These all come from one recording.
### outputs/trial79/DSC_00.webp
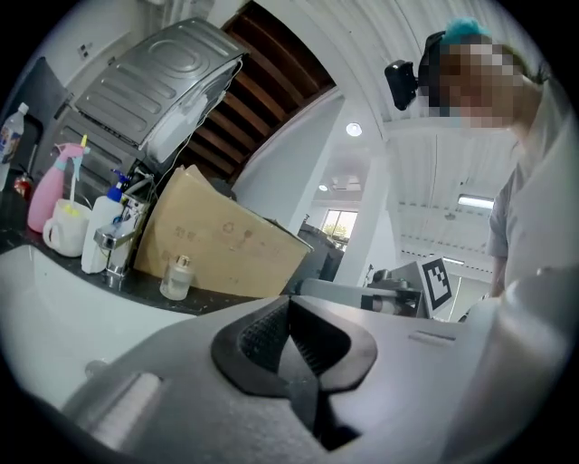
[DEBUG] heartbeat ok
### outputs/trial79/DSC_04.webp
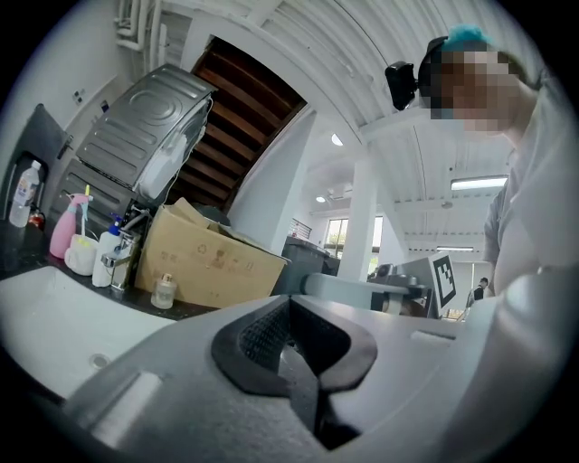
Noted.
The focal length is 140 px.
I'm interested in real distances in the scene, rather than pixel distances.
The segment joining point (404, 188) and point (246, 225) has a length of 2.8 m.
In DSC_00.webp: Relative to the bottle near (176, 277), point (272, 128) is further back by 1.3 m.
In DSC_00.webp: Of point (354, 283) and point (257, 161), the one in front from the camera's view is point (354, 283).
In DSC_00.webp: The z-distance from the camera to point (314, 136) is 1.1 m.
